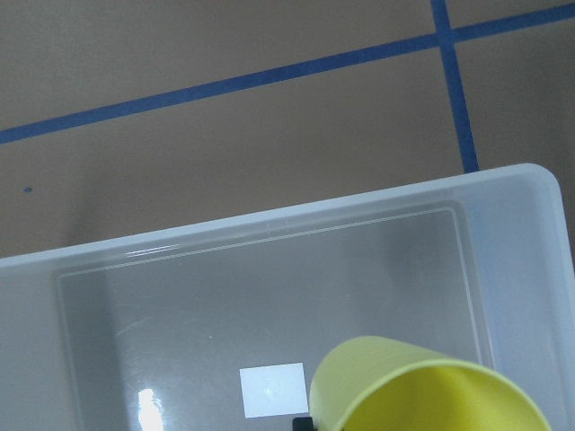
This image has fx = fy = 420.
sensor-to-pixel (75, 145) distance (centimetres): 30.9
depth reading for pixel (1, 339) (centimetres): 31.2
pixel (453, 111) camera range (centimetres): 28.7
